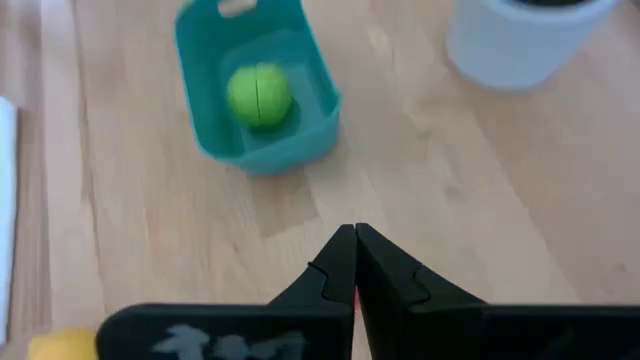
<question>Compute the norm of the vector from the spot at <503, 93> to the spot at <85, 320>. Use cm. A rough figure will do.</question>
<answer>38 cm</answer>
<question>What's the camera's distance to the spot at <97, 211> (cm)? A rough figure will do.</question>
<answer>28 cm</answer>
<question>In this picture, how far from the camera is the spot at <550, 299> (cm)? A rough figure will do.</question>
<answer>21 cm</answer>
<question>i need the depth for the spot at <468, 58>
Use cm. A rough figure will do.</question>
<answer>24 cm</answer>
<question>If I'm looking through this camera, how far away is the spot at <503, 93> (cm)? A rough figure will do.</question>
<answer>26 cm</answer>
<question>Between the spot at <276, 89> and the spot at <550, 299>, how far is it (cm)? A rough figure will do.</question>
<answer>24 cm</answer>
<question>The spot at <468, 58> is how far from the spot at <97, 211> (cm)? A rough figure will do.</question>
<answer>33 cm</answer>
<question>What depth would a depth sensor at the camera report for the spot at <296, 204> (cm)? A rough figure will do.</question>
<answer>26 cm</answer>
